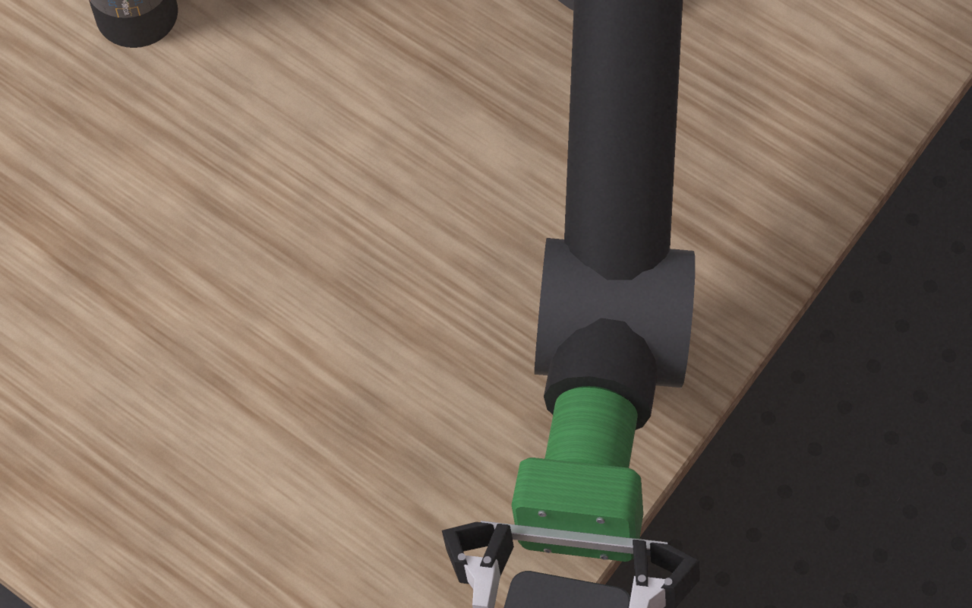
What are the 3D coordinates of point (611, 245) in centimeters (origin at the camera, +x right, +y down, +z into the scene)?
(7.6, -3.5, 122.8)

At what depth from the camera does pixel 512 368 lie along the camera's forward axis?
1.350 m

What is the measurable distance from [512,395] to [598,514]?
0.653 ft

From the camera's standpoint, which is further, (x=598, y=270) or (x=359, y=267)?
(x=359, y=267)

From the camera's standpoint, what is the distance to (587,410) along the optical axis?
120.0 cm

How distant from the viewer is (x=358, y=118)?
142.8 centimetres

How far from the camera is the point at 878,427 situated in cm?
199.6

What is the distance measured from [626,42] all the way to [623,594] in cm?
32.5

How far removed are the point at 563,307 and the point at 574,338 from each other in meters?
0.020

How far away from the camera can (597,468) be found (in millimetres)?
1172

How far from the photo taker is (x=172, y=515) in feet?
4.287

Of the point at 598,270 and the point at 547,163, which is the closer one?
the point at 598,270

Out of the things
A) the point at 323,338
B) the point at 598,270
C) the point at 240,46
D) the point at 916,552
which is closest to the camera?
the point at 598,270

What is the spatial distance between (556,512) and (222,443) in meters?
0.271

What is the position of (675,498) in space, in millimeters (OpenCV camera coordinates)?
(184, 189, 1965)

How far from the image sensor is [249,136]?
55.99 inches

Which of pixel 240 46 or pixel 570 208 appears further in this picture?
pixel 240 46

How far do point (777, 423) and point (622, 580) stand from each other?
22.4 cm

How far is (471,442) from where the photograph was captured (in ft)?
4.356

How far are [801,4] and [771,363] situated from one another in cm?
62.4

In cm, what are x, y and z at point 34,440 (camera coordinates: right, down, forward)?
(-29.6, 8.9, 132.8)

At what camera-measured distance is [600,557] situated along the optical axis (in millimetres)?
1199

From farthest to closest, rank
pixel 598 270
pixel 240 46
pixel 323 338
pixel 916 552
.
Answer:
pixel 916 552 → pixel 240 46 → pixel 323 338 → pixel 598 270
